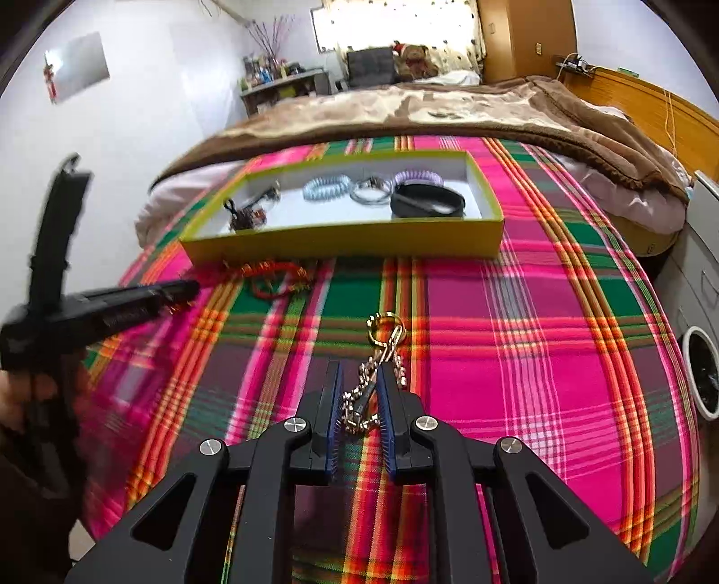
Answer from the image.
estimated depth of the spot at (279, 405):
139 millimetres
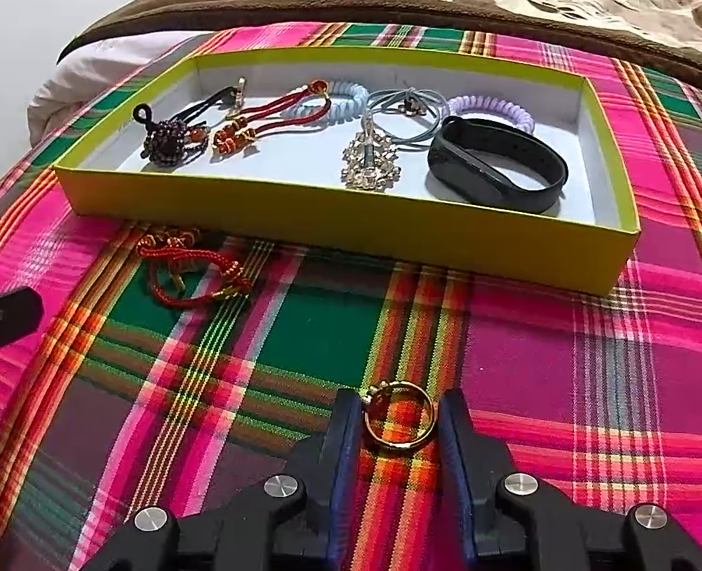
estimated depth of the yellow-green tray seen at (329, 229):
163 millimetres
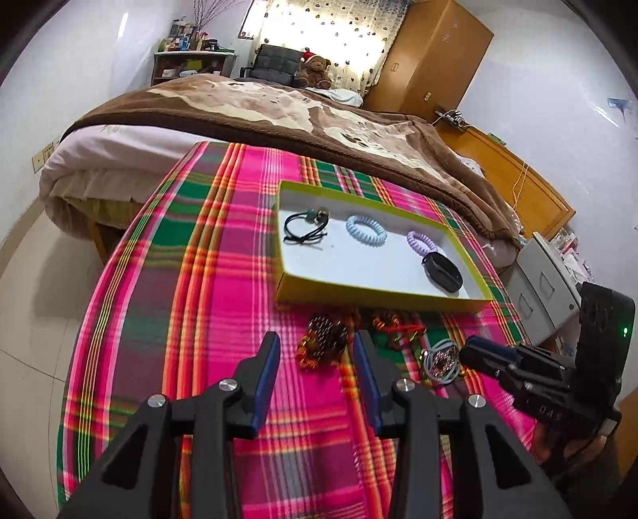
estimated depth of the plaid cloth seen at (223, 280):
193 millimetres
